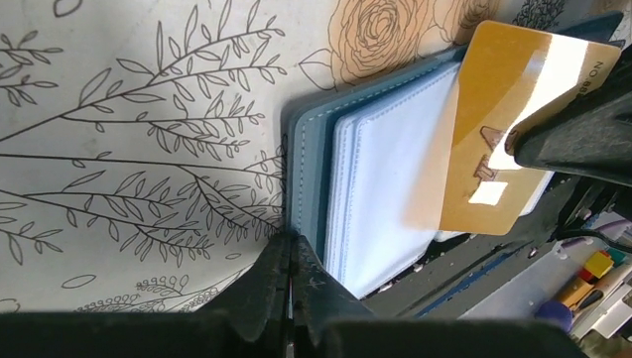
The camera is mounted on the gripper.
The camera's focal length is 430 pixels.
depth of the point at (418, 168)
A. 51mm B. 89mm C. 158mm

C

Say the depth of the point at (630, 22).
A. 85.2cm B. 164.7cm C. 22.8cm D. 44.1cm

C

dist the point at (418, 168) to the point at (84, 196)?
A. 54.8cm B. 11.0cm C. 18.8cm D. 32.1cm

B

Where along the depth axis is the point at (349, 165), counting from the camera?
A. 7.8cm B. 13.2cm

B

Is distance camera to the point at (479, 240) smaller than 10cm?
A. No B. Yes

A

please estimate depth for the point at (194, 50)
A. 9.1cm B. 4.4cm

A

